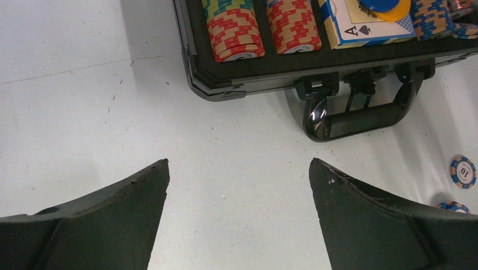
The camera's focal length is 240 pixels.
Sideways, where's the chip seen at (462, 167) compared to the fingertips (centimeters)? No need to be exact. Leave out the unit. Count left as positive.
-28
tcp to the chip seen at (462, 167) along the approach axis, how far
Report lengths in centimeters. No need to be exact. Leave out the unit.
8
